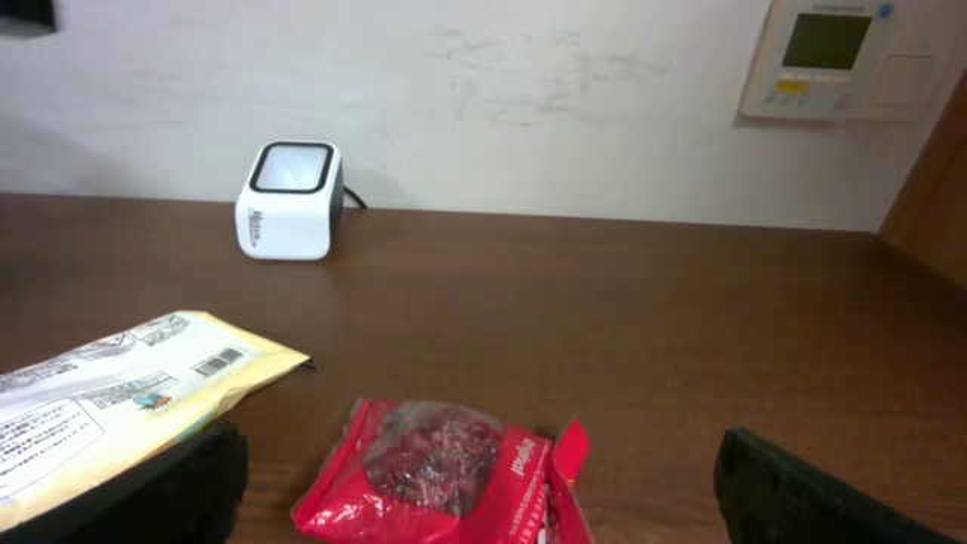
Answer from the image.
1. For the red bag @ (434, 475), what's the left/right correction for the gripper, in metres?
Left 0.023 metres
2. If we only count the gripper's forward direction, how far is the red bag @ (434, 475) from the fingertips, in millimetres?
110 millimetres
